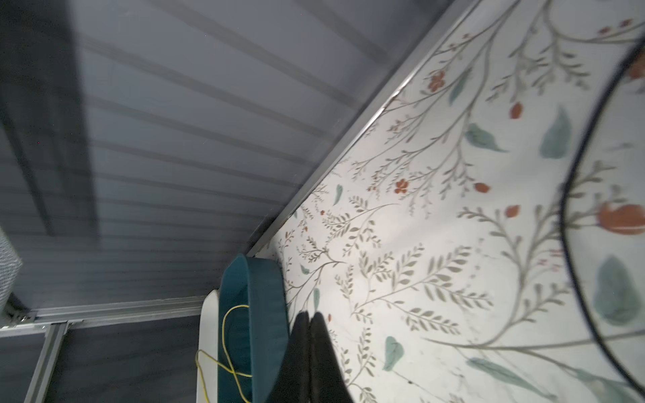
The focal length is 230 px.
Is the teal bin at (256, 332) positioned to the left or right of the gripper in this frame?
=> left
Up or down, going by the wrist camera, to point the end effector at the teal bin at (256, 332)?
=> down
